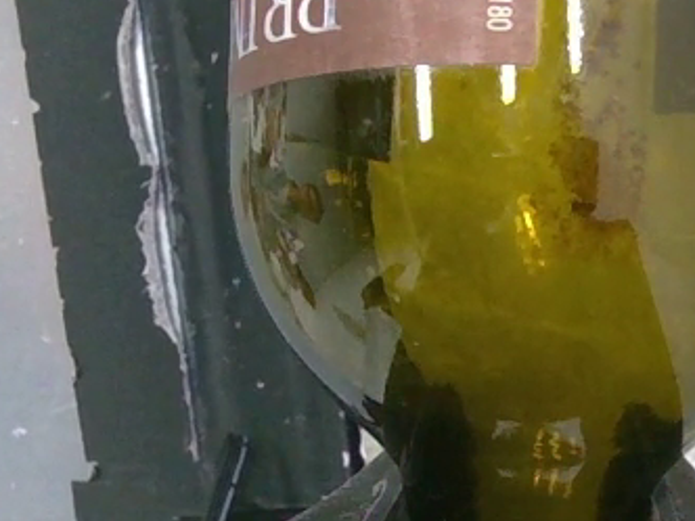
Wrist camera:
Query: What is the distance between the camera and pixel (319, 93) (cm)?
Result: 8.7 cm
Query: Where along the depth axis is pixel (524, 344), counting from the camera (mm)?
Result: 85 mm
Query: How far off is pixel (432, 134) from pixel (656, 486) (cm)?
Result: 5.3 cm
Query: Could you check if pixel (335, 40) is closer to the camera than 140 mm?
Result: yes
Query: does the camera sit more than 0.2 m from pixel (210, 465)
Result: yes
